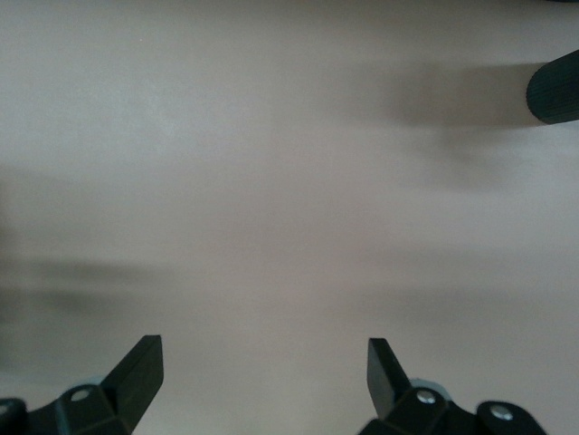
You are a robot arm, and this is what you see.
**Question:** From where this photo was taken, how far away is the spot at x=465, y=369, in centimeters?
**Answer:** 61.9

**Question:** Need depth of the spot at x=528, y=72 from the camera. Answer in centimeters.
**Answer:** 54.1

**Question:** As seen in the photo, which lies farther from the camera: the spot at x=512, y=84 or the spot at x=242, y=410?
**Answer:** spot at x=242, y=410

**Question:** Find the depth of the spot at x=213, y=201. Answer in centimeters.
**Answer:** 58.4

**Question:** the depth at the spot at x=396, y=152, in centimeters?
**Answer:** 56.5

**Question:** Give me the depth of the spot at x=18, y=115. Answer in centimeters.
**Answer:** 57.0

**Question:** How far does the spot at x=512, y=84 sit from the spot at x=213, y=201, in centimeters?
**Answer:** 51.2

